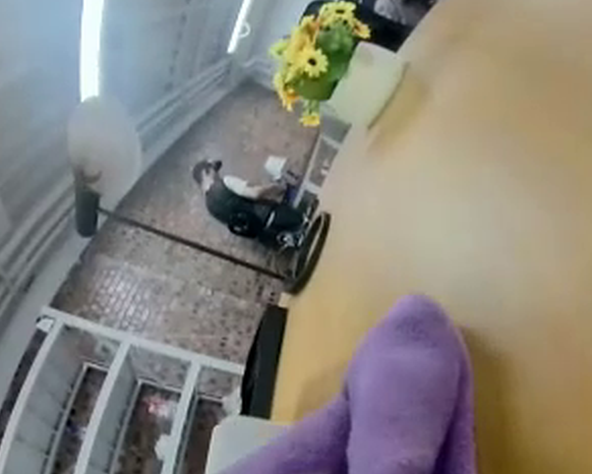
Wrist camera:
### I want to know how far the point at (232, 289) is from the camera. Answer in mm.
approximately 2932 millimetres

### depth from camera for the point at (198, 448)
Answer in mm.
approximately 1871 millimetres

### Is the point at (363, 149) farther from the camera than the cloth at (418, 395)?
yes

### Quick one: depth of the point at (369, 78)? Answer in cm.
approximately 43.0 centimetres

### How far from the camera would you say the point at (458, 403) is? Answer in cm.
approximately 8.5 centimetres

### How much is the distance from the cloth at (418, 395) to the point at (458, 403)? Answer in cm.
approximately 1.8 centimetres

